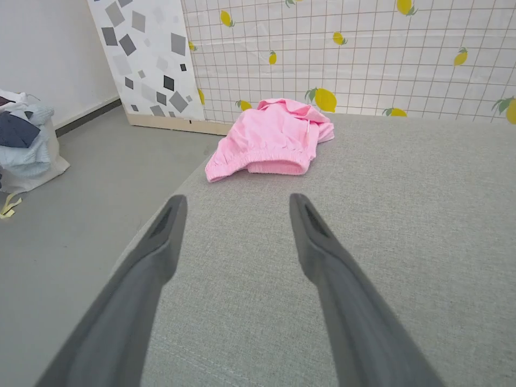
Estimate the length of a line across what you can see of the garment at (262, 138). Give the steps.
Actual size ≈ 18.3 cm
Edges: (219, 142), (333, 132)
Apparent size = √((333 − 219)² + (142 − 132)²) = 114 px
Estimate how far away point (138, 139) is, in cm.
146.2
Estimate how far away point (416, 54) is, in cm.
78.9
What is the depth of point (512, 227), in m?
0.243
